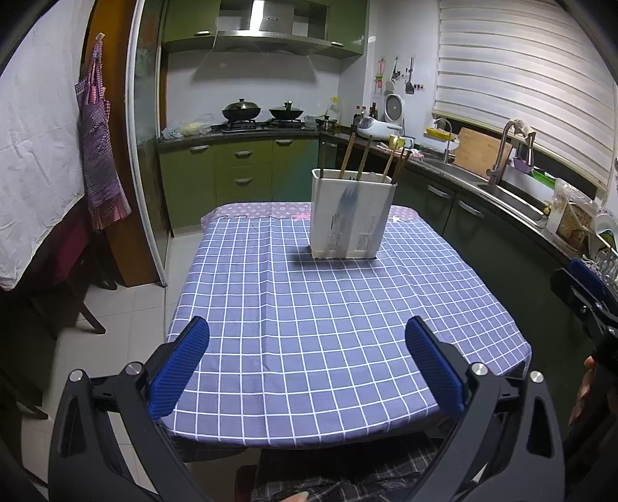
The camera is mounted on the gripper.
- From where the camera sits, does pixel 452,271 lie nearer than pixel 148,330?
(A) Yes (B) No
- A
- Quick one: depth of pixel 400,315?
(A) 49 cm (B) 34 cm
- B
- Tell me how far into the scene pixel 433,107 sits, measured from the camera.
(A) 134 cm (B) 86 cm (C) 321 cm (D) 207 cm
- A
